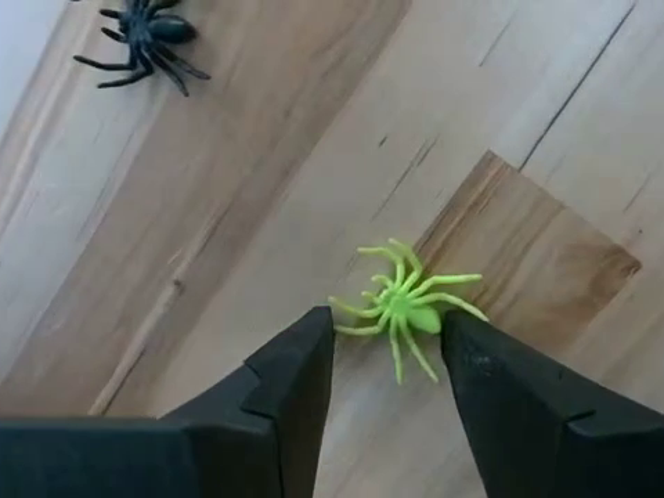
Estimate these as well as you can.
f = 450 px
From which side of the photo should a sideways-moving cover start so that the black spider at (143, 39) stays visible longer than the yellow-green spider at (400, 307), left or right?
right
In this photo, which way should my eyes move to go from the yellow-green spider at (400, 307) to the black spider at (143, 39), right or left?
left
